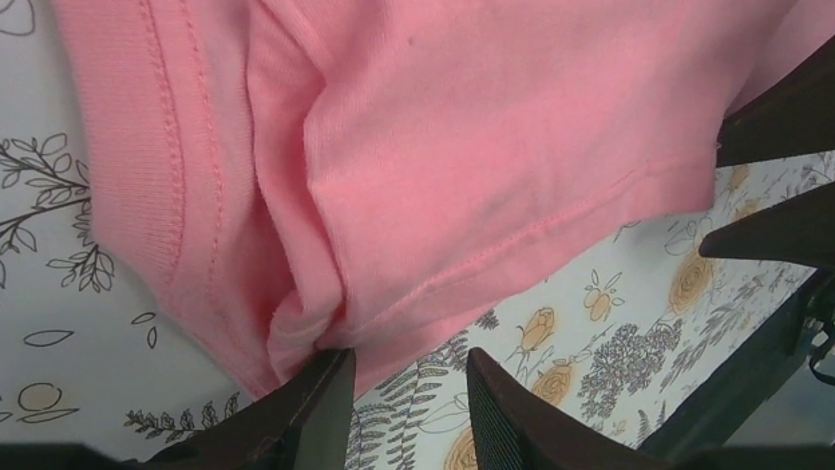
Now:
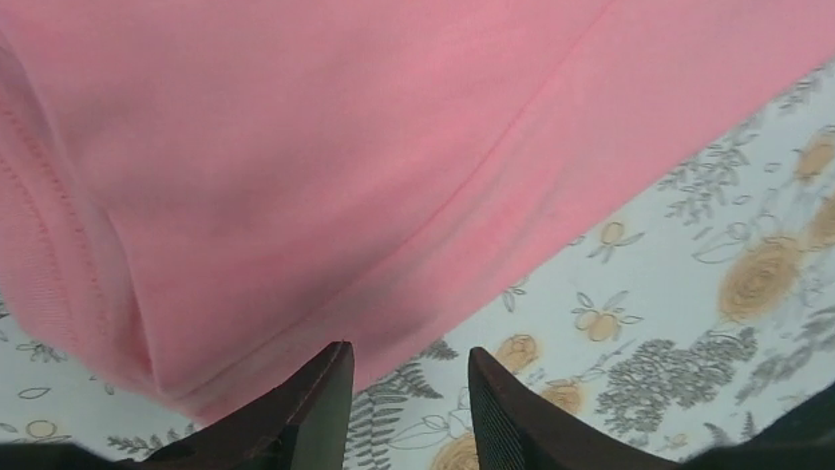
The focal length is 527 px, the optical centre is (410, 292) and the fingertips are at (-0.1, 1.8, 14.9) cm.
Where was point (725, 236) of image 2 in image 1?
[684, 231]
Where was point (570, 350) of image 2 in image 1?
[575, 327]
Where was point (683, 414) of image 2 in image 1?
[628, 400]
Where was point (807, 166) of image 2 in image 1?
[734, 180]
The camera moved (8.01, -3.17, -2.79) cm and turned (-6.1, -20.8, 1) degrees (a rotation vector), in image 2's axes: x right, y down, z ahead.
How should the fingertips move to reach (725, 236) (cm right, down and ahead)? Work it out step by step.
Match in image 1: (684, 231)
Lens distortion: small
Without the rotation = (684, 231) rotated by (6.1, 20.8, -1) degrees = (1011, 133)
Disparity in x = 1011 - 725 = 286 px
Pixels from centre = 1011 - 410 = 601 px
Depth = (focal length * move right - pixels from centre * move ahead) / disparity = (527 * 8.01 - 601 * (-2.79)) / 286 = (4221.27 - (-1676.79)) / 286 = 5898.06 / 286 = 20.6 cm
Right of the camera ~ 12.5 cm
Down from the camera ~ -2.2 cm
Offset = (right, down, depth) - fingertips = (12.5, -2.2, 20.6) - (-0.1, 1.8, 14.9) = (12.6, -4.0, 5.7) cm
Between the fingers? no
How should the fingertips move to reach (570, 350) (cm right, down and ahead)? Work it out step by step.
Match in image 1: (575, 327)
Lens distortion: small
Without the rotation = (575, 327) rotated by (6.1, 20.8, -1) degrees = (824, 266)
Disparity in x = 824 - 570 = 254 px
Pixels from centre = 824 - 410 = 414 px
Depth = (focal length * move right - pixels from centre * move ahead) / disparity = (527 * 8.01 - 414 * (-2.79)) / 254 = (4221.27 - (-1155.06)) / 254 = 5376.33 / 254 = 21.2 cm
Right of the camera = (x - centre x) * depth / focal length = (570 - 410) * 21.2 / 527 = 6.4 cm
Down from the camera = (y - centre y) * depth / focal length = (350 - 292) * 21.2 / 527 = 2.3 cm
Offset = (right, down, depth) - fingertips = (6.4, 2.3, 21.2) - (-0.1, 1.8, 14.9) = (6.5, 0.5, 6.3) cm
Between the fingers? no
